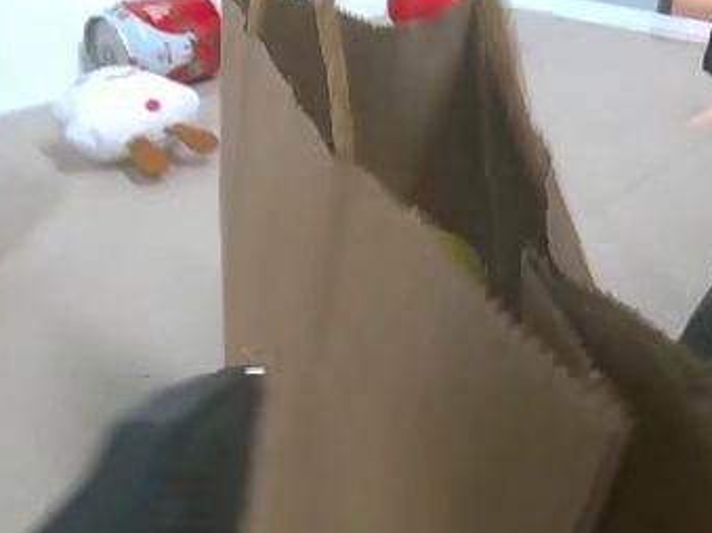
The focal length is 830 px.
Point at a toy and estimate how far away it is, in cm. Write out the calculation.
Pixel: (120, 112)
Edge pixels: (125, 159), (155, 74)
Size in pixels = sqrt((155 - 125)^2 + (159 - 74)^2) = 90 px
True size ≈ 5.5 cm
Distance from the camera = focal length * true size / size in pixels = 830 * 5.5 / 90 = 50.7 cm
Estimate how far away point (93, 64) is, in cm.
62.0
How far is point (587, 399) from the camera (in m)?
0.075
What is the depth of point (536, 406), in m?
0.079
